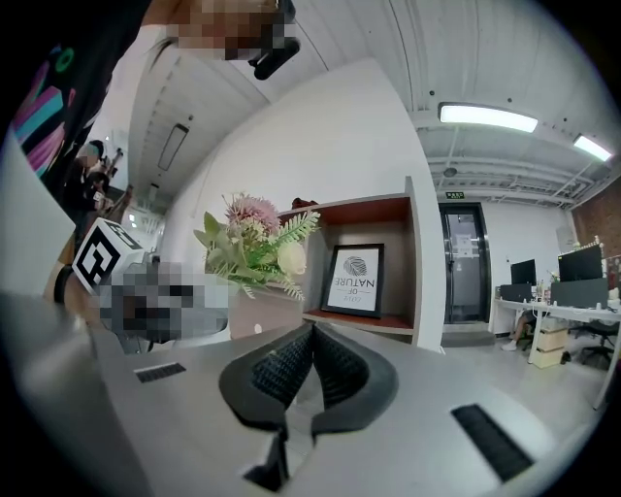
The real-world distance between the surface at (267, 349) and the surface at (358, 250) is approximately 14.9 inches.
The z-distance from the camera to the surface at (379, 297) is 13.5 inches.
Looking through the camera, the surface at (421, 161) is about 16.6 inches away.
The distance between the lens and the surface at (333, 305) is 15.1 inches.
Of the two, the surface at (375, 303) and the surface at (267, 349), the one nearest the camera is the surface at (267, 349).
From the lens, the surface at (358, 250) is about 16.1 inches away.
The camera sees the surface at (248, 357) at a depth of 2.4 inches.
